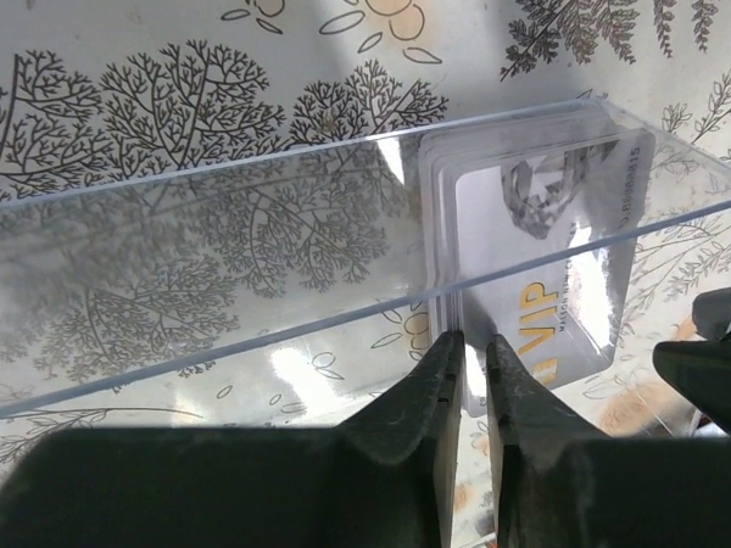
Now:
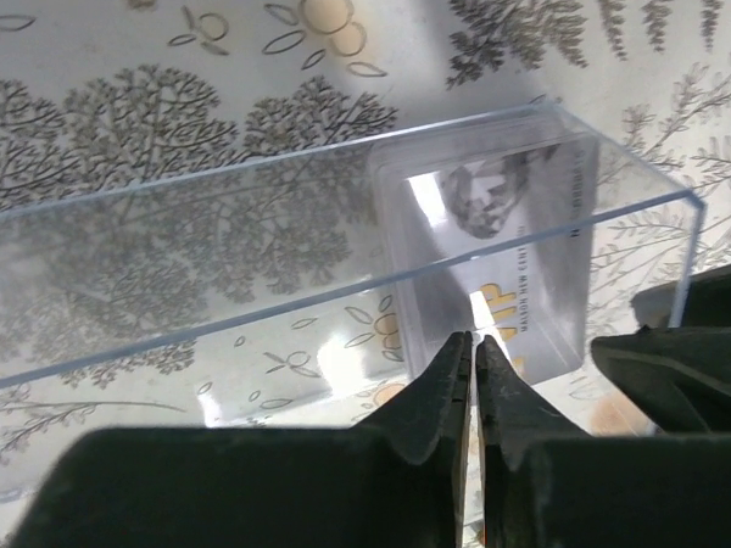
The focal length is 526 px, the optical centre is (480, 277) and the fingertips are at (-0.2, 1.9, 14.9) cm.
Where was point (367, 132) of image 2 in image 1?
[416, 122]
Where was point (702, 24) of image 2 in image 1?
out of view
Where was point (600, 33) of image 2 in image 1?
[650, 29]
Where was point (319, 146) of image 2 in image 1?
[367, 135]
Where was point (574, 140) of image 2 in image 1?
[632, 137]
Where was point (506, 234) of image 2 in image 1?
[558, 232]
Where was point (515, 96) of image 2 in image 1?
[564, 90]
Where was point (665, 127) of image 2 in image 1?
[700, 126]
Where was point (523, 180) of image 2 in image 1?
[580, 177]
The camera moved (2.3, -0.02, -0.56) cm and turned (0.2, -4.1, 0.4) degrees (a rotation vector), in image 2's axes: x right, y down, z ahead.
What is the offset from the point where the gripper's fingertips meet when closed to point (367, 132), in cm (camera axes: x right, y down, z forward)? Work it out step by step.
Same point in image 1: (416, 122)
Lens distortion: small
With the camera's turn undone = (416, 122) rotated by (-0.2, 4.1, -0.4) degrees = (453, 125)
Shift in x = 453 - 367 = 86 px
Pixels from centre = 453 - 480 = -27 px
Depth = (focal length * move right - pixels from centre * move ahead) / shift = (526 * 2.3 - (-27) * (-0.56)) / 86 = (1209.8 - 15.12) / 86 = 1194.68 / 86 = 13.9 cm
Right of the camera = (x - centre x) * depth / focal length = (367 - 480) * 13.9 / 526 = -3.0 cm
Down from the camera = (y - centre y) * depth / focal length = (132 - 277) * 13.9 / 526 = -3.8 cm
From the fingertips = (right, down, depth) - fingertips = (-3.0, -3.8, 13.9) - (-0.2, 1.9, 14.9) = (-2.8, -5.7, -1.0) cm
If I closed now, would that point be between the fingertips? no
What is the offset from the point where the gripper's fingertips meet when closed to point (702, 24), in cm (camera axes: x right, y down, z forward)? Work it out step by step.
Same point in image 1: out of view, so can't triangulate
Depth by eye: about 15.3 cm
Right of the camera = (x - centre x) * depth / focal length = (702 - 480) * 15.3 / 526 = 6.5 cm
Down from the camera = (y - centre y) * depth / focal length = (24 - 277) * 15.3 / 526 = -7.4 cm
From the fingertips = (right, down, depth) - fingertips = (6.5, -7.4, 15.3) - (-0.2, 1.9, 14.9) = (6.7, -9.3, 0.4) cm
If I closed now, would that point be between the fingertips? no
